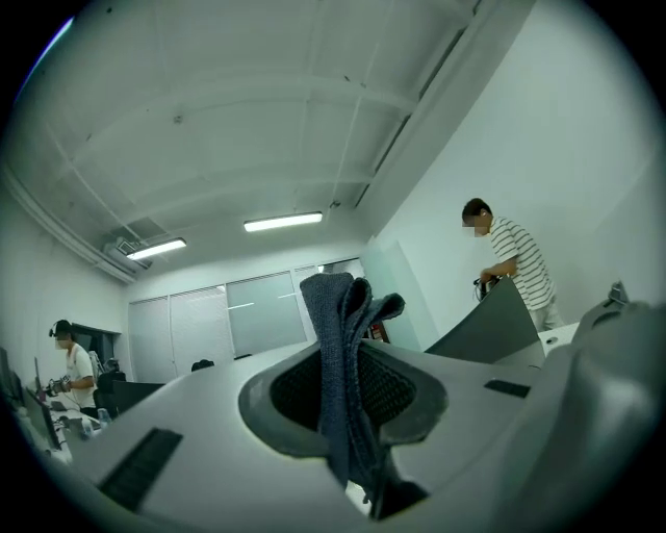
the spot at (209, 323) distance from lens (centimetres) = 205
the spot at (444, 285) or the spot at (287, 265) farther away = spot at (287, 265)
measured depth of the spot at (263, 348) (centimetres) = 211
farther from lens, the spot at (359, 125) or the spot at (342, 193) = spot at (342, 193)
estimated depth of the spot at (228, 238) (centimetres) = 268
